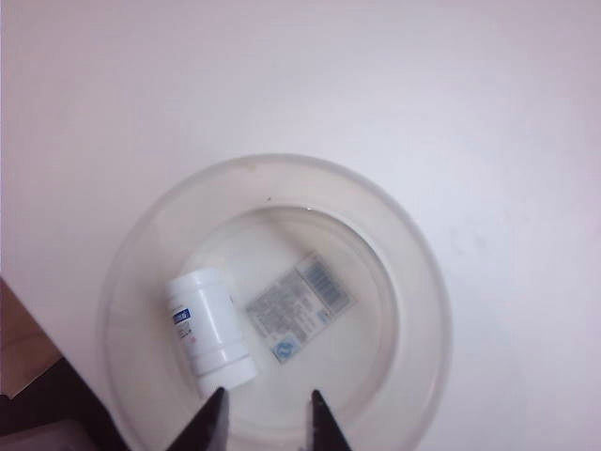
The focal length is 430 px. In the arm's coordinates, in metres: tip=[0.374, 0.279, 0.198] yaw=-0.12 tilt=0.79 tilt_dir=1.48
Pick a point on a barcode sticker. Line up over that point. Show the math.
Barcode sticker: pixel (295, 309)
Spot straight below the gripper: (301, 351)
Error right in the picture: about -0.005 m
Error up in the picture: about 0.025 m
Picture right, in the arm's axes = (cos(yaw), sin(yaw)) = (cos(-0.12), sin(-0.12)) = (0.993, -0.120)
Picture up, in the arm's axes = (-sin(yaw), cos(yaw)) = (0.120, 0.993)
Move = error right * picture right + error up * picture up = -0.005 * (0.993, -0.120) + 0.025 * (0.120, 0.993) = (-0.002, 0.025) m
New position = tip + move = (0.374, 0.279) + (-0.002, 0.025) = (0.372, 0.304) m
Length of the move = sqrt((-0.002)^2 + 0.025^2) = 0.025 m
Lined up already (within 0.02 m)? 0.025 >= 0.02, so no
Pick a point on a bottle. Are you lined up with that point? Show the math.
Bottle: pixel (201, 307)
Spot straight below the gripper: (301, 351)
Error right in the picture: about -0.053 m
Error up in the picture: about 0.023 m
Picture right, in the arm's axes = (cos(yaw), sin(yaw)) = (cos(-0.12), sin(-0.12)) = (0.993, -0.120)
Picture up, in the arm's axes = (-sin(yaw), cos(yaw)) = (0.120, 0.993)
Move = error right * picture right + error up * picture up = -0.053 * (0.993, -0.120) + 0.023 * (0.120, 0.993) = (-0.050, 0.029) m
New position = tip + move = (0.374, 0.279) + (-0.050, 0.029) = (0.324, 0.308) m
Length of the move = sqrt((-0.050)^2 + 0.029^2) = 0.058 m
Lined up (within 0.02 m)? 0.058 >= 0.02, so no
